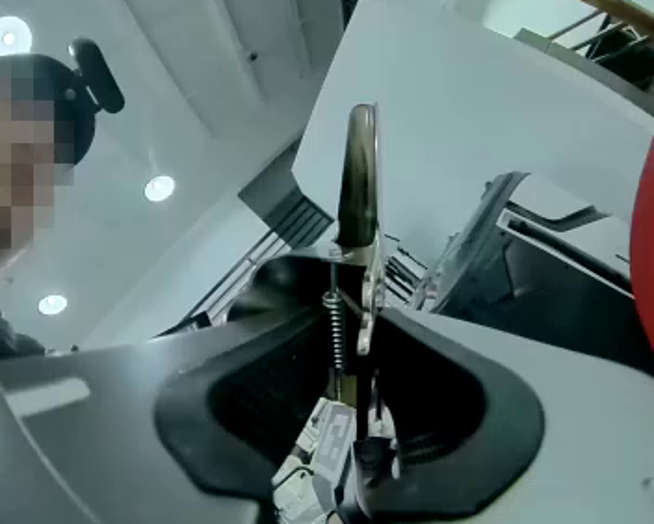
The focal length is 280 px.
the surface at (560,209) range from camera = 0.8 m.
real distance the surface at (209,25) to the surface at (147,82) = 1.6 m.
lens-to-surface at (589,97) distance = 0.6 m.
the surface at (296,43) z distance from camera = 5.2 m.
